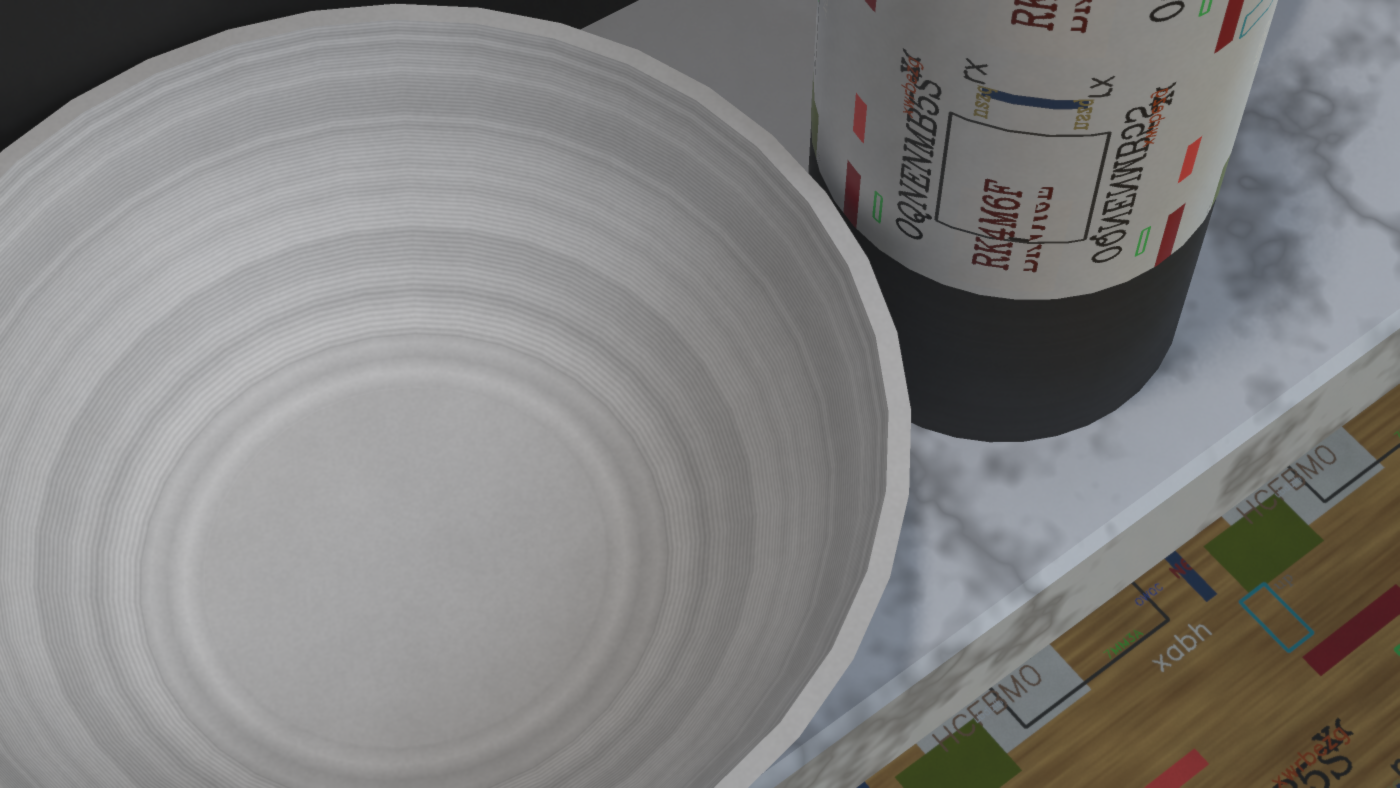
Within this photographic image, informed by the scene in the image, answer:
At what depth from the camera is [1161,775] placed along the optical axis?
1.080m

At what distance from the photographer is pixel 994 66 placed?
0.292m

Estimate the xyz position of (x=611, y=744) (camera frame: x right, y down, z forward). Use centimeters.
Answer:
(-1.2, 4.8, 33.3)

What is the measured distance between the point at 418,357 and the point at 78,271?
52mm

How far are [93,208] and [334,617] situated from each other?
0.069m

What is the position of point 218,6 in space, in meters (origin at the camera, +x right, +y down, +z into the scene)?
(-0.071, -0.057, 0.354)

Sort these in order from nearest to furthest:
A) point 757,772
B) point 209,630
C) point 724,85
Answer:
point 757,772 → point 209,630 → point 724,85

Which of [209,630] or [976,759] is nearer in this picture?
[209,630]

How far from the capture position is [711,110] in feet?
1.133

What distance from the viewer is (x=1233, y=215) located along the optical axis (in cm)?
38.9

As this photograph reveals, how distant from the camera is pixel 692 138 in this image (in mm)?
350

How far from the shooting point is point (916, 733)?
36.9 cm

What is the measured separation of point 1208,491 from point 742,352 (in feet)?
0.263

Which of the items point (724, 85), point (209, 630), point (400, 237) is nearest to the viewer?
point (209, 630)

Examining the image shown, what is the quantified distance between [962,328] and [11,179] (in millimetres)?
136

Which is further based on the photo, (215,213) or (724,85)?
(724,85)

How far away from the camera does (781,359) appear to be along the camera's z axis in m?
0.346

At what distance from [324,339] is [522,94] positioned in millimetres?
49

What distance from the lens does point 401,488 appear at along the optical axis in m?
0.360

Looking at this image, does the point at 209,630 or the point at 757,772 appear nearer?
the point at 757,772

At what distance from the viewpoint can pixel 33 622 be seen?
0.335m

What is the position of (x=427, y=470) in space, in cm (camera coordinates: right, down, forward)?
(-4.1, 1.1, 36.1)
